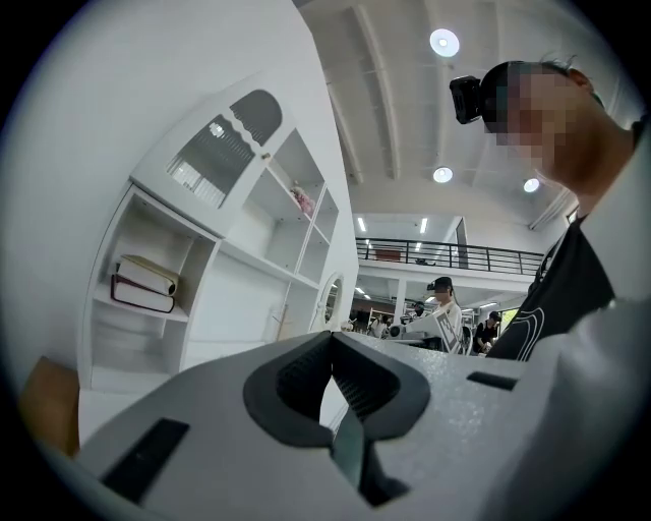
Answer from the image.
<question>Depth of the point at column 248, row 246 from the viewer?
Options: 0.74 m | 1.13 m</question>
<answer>0.74 m</answer>
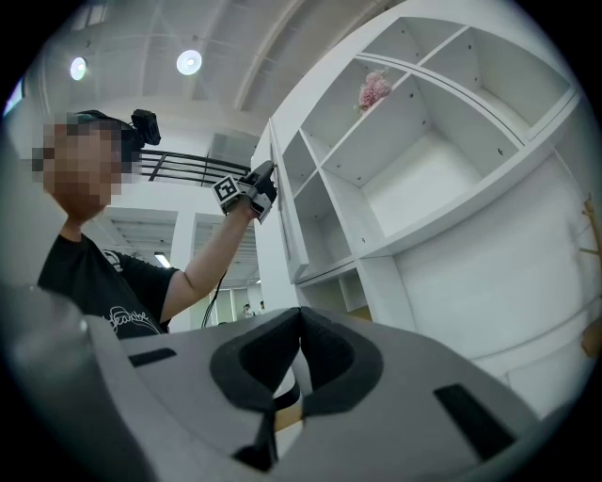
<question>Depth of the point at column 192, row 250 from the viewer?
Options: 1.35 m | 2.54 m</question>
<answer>1.35 m</answer>
